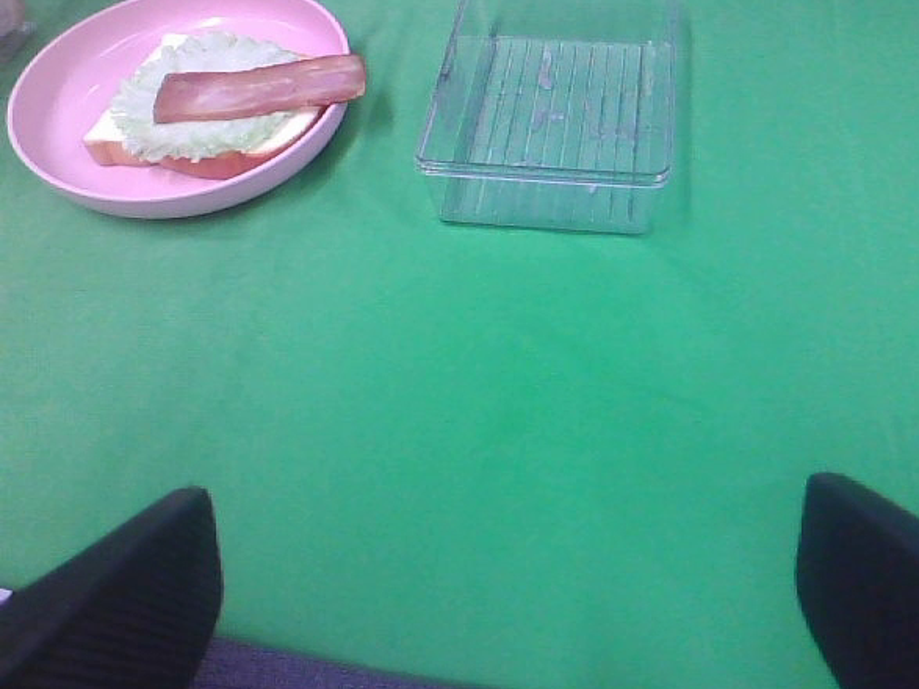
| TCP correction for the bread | Left 22 centimeters / up 1 centimeter |
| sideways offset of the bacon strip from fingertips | Left 10 centimeters |
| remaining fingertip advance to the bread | 36 centimeters |
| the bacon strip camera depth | 44 centimeters |
